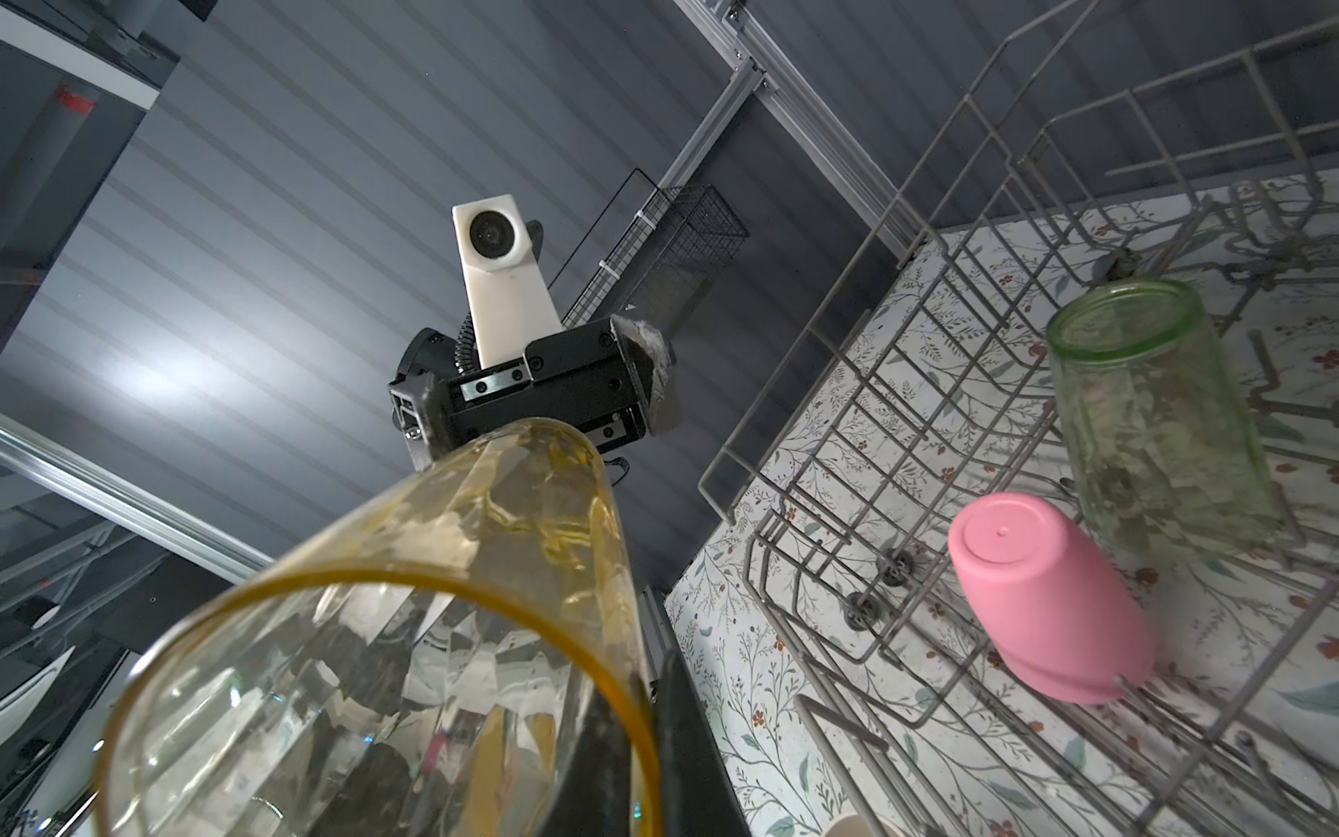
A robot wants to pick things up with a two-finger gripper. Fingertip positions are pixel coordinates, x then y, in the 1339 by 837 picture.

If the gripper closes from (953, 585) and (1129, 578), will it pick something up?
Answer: Yes

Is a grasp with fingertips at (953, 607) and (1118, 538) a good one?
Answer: Yes

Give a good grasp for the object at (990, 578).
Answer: [[955, 608], [1081, 513]]

